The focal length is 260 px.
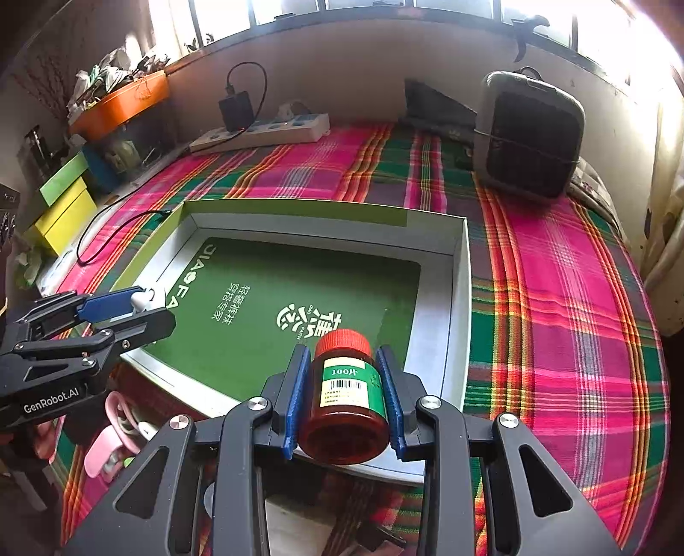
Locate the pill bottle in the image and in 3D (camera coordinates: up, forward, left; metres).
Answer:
(345, 394), at (-0.035, 0.081, -0.002)

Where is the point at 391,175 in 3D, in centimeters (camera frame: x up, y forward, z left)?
(11.8, 25.9, -5.4)

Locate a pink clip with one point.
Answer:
[109,445]

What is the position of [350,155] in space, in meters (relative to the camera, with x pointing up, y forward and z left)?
(0.164, 0.299, -0.012)

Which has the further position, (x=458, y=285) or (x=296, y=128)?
(x=296, y=128)

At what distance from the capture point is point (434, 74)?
0.940ft

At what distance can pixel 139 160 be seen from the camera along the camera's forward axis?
402mm

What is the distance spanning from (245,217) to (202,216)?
54mm

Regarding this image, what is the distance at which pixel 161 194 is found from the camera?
313 millimetres

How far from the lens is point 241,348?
150mm

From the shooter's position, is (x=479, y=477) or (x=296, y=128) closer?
(x=479, y=477)

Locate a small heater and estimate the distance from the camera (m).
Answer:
(530, 132), 0.165 m

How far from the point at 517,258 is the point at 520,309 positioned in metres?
0.050

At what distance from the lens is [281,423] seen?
0.070 metres

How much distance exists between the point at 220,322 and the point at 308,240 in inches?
3.48

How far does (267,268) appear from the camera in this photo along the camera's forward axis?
0.613 feet

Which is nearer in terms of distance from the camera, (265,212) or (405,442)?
(405,442)

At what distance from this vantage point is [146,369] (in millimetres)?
143

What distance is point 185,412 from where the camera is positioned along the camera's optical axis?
0.417 ft

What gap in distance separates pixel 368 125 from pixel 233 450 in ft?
1.466

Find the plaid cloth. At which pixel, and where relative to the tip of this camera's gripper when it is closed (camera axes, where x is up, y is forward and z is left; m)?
(556, 273), offset (0.047, 0.033, -0.176)
